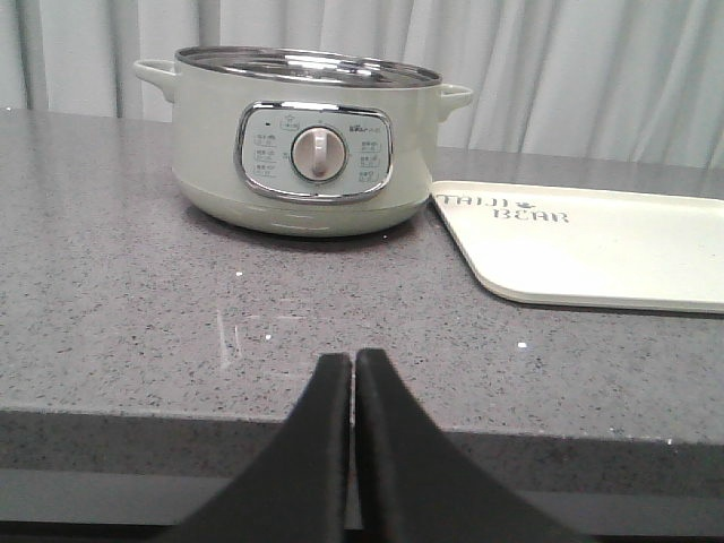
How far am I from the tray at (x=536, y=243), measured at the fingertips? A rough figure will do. 42 centimetres
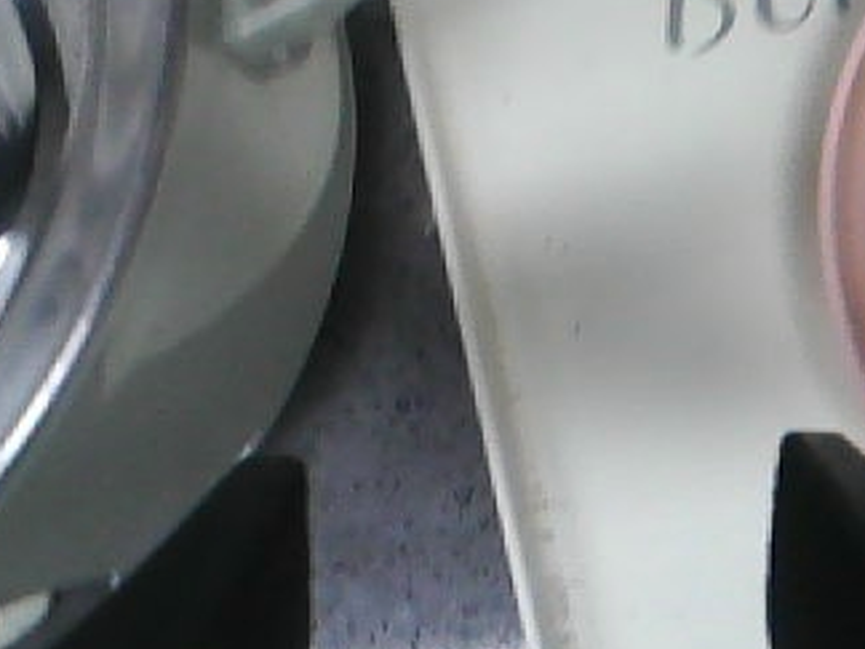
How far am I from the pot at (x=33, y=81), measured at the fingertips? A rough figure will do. 22 centimetres
